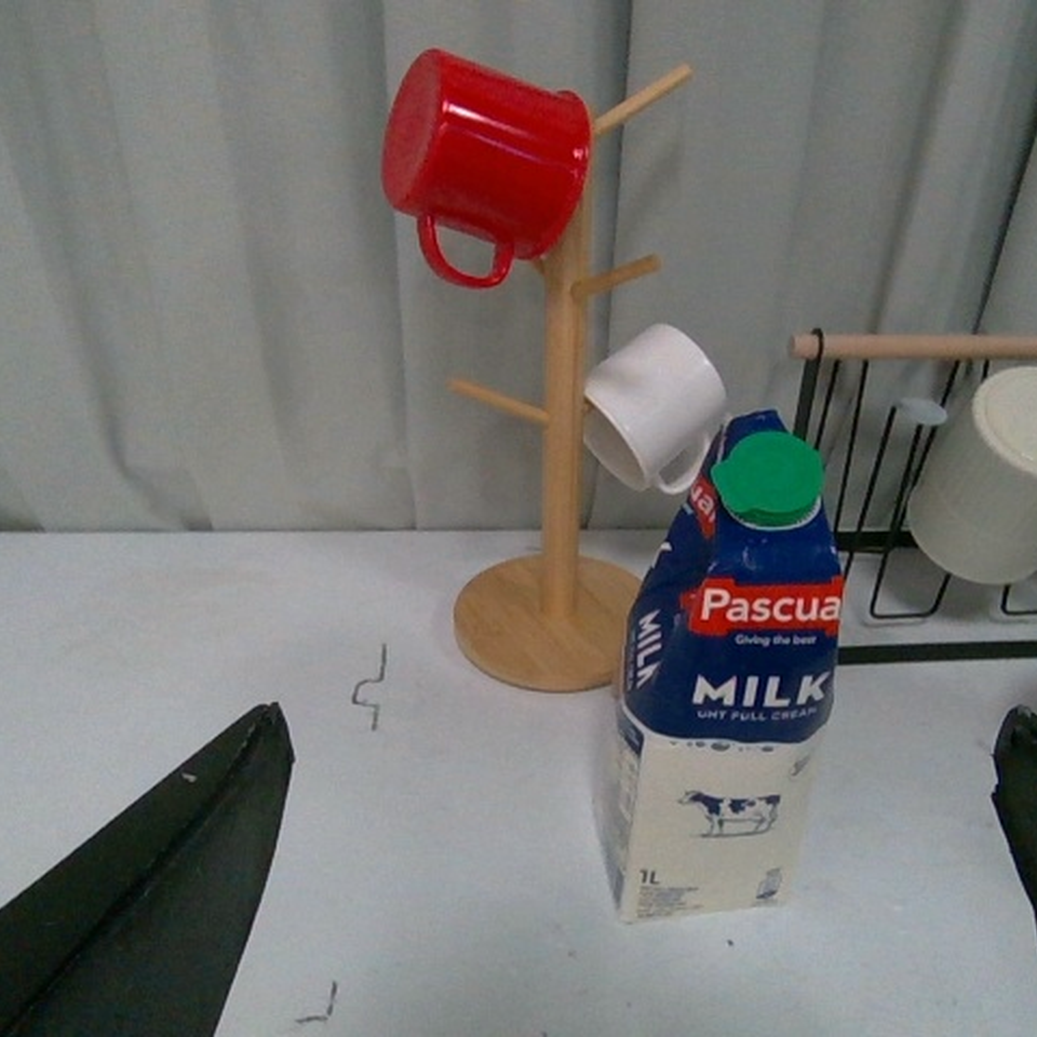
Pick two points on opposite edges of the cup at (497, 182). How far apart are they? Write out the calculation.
True size: about 8.6 cm
Edges: (385, 147), (573, 207)
Size in the image = sqrt((573 - 385)^2 + (207 - 147)^2) = 197 px
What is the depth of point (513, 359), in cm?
53.0
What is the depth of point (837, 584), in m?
0.271
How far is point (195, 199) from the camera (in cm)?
46.1
